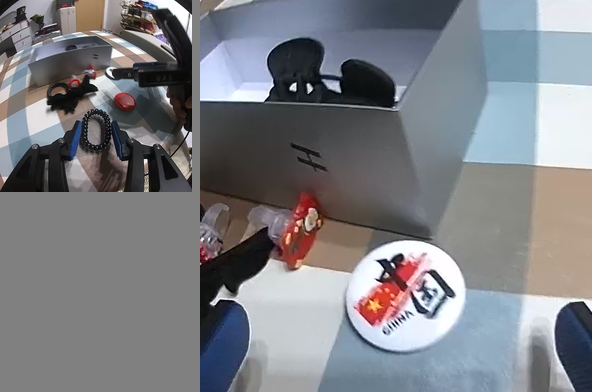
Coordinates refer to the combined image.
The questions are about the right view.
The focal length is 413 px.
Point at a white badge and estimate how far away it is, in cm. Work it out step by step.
Pixel: (405, 294)
Edges: (345, 296), (466, 296)
Size in the image = 466 - 345 = 121 px
Physical size ≈ 4.4 cm
Depth = focal length * physical size / size in the image = 413 * 4.4 / 121 = 15.0 cm
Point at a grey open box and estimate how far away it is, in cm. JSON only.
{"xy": [326, 153], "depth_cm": 14.4}
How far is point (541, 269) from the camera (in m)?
0.14
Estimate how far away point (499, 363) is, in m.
0.12
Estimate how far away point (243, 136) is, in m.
0.16
